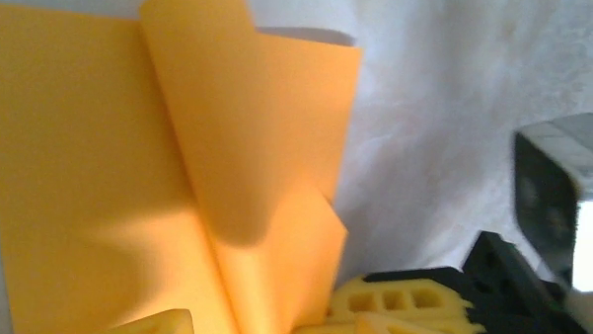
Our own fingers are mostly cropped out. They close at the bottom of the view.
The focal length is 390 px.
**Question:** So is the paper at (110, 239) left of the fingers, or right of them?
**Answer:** left

